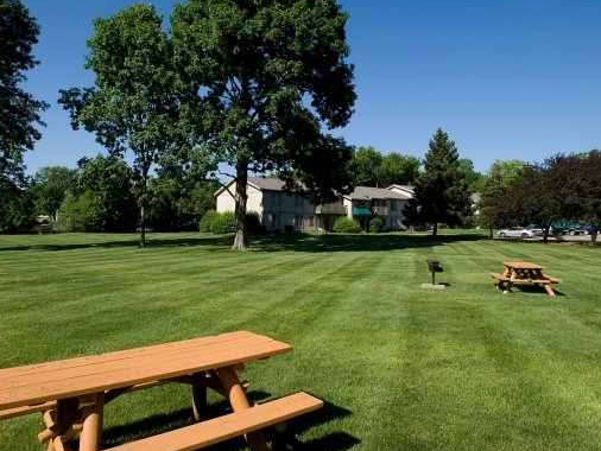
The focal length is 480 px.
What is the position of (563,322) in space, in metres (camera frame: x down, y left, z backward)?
(2.05, -5.58, -10.34)

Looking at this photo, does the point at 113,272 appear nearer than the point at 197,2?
Yes

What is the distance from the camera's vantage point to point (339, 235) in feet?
170

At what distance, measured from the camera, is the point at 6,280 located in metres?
15.0

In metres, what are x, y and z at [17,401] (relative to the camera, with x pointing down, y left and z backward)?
(1.29, 2.08, -3.54)

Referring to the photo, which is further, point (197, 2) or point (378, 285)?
point (197, 2)

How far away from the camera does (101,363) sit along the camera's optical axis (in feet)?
14.8

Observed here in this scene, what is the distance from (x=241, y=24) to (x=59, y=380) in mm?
26507

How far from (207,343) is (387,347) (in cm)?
387

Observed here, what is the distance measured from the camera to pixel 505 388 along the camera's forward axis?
248 inches

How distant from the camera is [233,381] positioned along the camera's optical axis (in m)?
4.70

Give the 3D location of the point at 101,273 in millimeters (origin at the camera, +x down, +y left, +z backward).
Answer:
(1717, 7113, -17184)

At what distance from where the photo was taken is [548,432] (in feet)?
16.7

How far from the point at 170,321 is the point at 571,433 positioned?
7.20 m

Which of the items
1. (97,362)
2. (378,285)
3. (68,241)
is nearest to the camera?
(97,362)

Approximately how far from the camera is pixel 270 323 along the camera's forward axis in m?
9.70

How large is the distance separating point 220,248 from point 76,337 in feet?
74.3

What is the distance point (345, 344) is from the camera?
8192 mm

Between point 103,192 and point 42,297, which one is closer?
point 42,297

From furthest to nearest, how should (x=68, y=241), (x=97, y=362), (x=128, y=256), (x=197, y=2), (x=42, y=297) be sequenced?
(x=68, y=241) > (x=197, y=2) > (x=128, y=256) > (x=42, y=297) > (x=97, y=362)

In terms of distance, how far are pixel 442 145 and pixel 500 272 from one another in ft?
119

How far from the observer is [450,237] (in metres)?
51.1

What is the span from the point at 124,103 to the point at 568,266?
28281 mm
